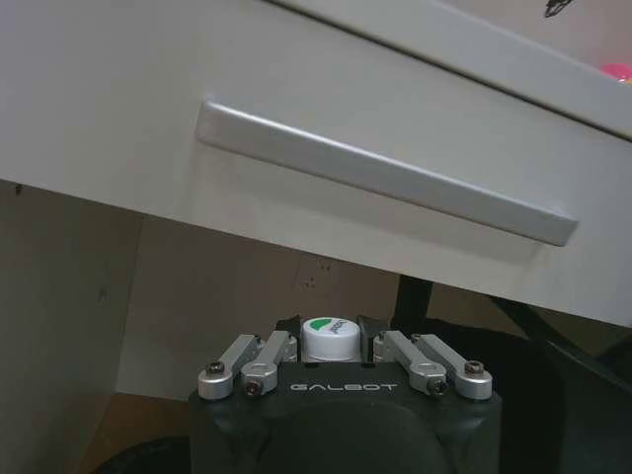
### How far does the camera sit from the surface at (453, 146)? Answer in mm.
approximately 222 millimeters

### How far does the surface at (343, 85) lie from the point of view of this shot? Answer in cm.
approximately 20.2 centimeters

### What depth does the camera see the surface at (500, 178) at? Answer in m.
approximately 0.232 meters

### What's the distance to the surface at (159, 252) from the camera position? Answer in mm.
approximately 698 millimeters

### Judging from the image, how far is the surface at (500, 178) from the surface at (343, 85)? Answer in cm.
approximately 11.1 centimeters

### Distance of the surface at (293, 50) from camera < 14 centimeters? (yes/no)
no

